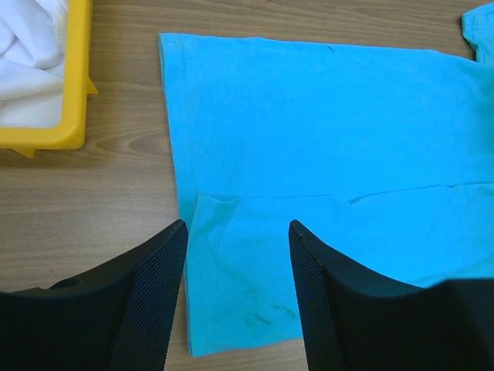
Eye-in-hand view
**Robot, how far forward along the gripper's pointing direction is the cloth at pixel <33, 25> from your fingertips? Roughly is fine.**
7in

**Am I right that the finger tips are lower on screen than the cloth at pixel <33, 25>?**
yes

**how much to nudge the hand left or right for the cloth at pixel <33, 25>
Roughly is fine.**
7in to the left

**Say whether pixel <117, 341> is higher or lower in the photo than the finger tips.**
lower

